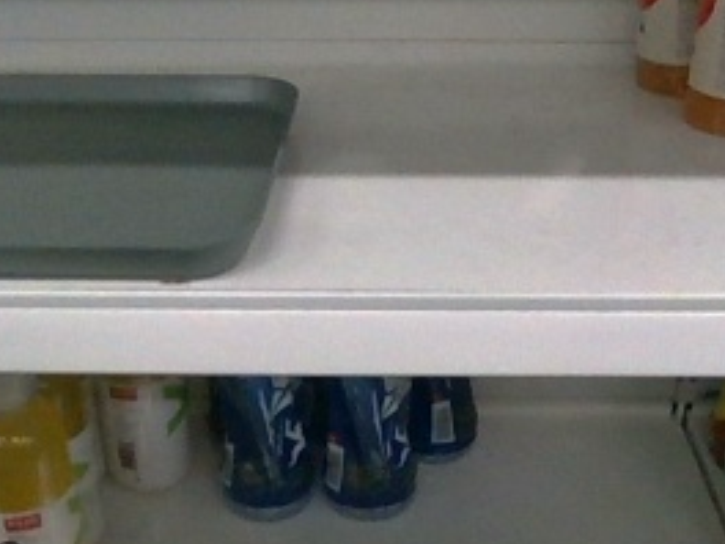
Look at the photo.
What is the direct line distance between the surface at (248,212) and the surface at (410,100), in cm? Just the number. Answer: 21.3
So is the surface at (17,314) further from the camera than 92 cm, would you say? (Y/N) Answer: N
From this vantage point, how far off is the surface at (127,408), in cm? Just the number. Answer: 77.3
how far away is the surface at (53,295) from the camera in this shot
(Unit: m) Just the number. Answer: 0.471
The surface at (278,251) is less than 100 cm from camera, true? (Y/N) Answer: Y
